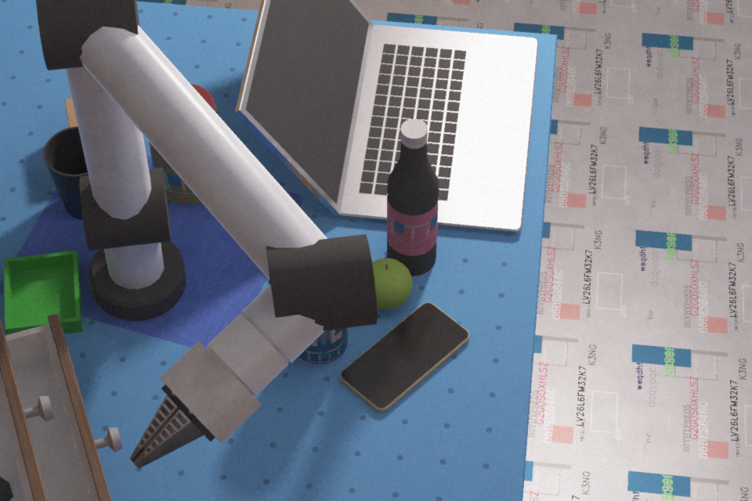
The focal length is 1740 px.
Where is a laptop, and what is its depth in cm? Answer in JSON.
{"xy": [380, 80], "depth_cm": 229.3}
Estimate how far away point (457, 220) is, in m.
2.145
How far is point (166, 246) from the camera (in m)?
2.091
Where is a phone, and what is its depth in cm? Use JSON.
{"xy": [404, 357], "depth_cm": 202.2}
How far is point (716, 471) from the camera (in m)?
2.816
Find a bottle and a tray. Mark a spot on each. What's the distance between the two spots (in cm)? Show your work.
Bottle: at (413, 203), depth ≈ 199.9 cm
Tray: at (42, 291), depth ≈ 209.0 cm
Offset across the image ≈ 45.4 cm
Depth offset = 209.0 - 199.9 = 9.1 cm
Distance = √(offset across the image² + depth offset²) = √(45.4² + 9.1²) = 46.3 cm
